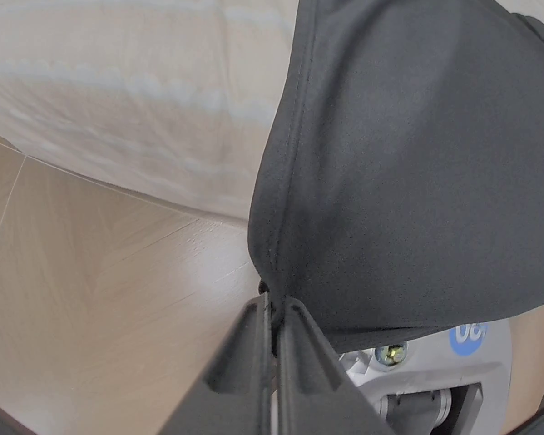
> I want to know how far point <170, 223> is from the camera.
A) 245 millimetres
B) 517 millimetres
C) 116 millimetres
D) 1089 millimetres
B) 517 millimetres
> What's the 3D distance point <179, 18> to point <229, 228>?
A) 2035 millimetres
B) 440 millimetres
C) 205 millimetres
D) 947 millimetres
B) 440 millimetres
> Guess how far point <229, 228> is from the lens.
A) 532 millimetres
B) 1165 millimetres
A) 532 millimetres
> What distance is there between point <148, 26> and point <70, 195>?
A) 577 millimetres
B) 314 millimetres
A) 577 millimetres
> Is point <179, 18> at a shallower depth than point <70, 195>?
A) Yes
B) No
A) Yes
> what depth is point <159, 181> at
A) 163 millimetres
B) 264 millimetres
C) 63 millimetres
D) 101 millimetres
B) 264 millimetres
